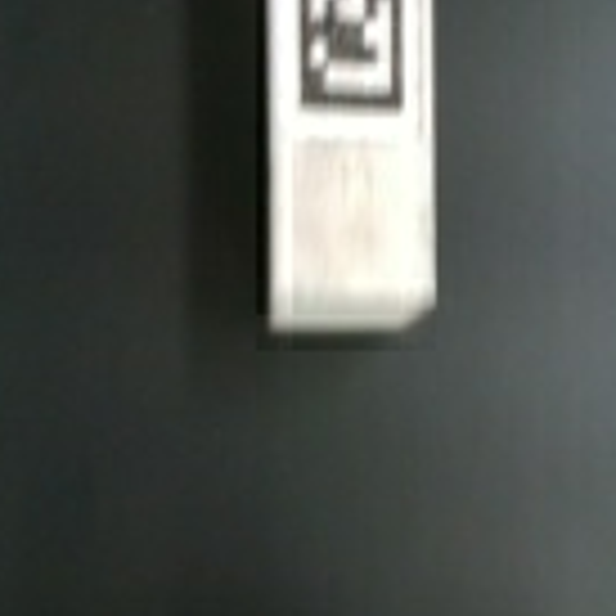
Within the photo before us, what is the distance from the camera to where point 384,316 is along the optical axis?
0.140 metres

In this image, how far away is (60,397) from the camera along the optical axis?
0.155m

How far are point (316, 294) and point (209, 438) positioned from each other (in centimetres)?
4.0

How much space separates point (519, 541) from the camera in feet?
0.528

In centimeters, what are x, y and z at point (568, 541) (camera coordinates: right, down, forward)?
(6.0, 3.0, 16.2)

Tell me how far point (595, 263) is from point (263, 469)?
82 millimetres

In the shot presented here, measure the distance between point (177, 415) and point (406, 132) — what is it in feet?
0.202

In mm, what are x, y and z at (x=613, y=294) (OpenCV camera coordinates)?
(72, -2, 165)

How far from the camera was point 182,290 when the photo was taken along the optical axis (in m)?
0.158

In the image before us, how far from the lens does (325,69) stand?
0.433ft

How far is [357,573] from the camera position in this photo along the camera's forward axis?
0.158 metres

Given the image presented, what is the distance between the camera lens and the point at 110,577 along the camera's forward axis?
0.154m

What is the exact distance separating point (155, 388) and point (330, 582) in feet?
0.149

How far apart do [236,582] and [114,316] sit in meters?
0.042

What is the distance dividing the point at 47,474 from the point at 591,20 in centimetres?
13.7

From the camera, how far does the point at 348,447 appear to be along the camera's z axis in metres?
0.159

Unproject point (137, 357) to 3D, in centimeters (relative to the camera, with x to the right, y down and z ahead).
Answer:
(-3.7, 0.6, 15.6)

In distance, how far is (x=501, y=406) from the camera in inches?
6.38
